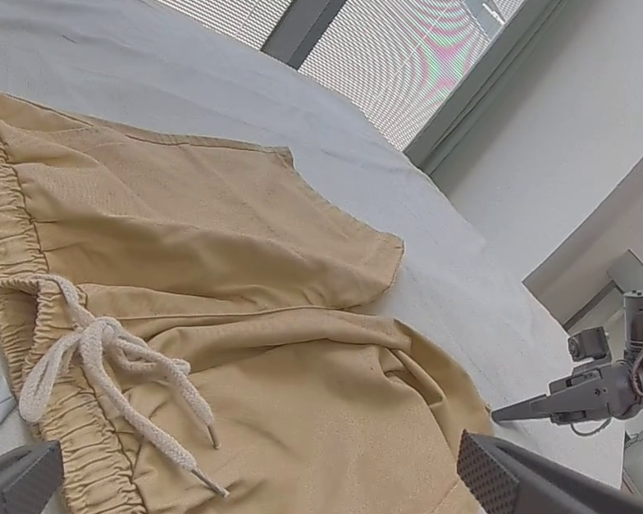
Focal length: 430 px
the spot at pixel 215,298 depth (from camera) ... 0.27m
depth offset the spot at pixel 633,161 relative to the spot at pixel 517,325 ... 0.90m
line length the spot at pixel 517,325 to the spot at pixel 238,364 ... 0.68m
distance from camera to the spot at pixel 431,174 ... 2.19m
camera range to the spot at pixel 551,125 ... 1.87m
distance the spot at pixel 551,125 to the spot at pixel 536,84 ... 0.21m
